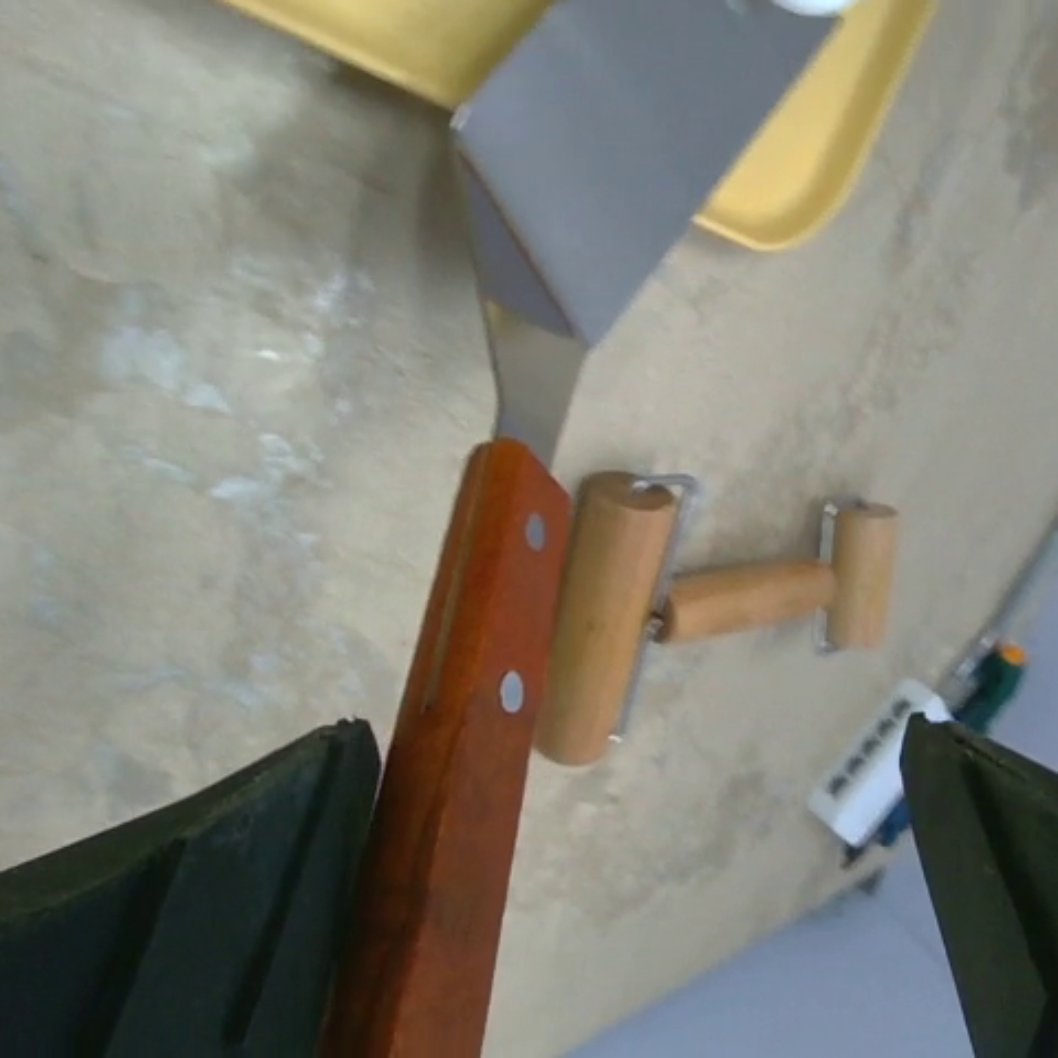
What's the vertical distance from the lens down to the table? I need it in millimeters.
213 mm
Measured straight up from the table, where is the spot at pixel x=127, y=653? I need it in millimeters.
0 mm
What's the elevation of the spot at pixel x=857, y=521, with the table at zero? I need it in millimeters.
22 mm
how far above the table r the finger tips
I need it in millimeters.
136 mm
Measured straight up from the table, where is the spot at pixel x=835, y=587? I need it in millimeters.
25 mm
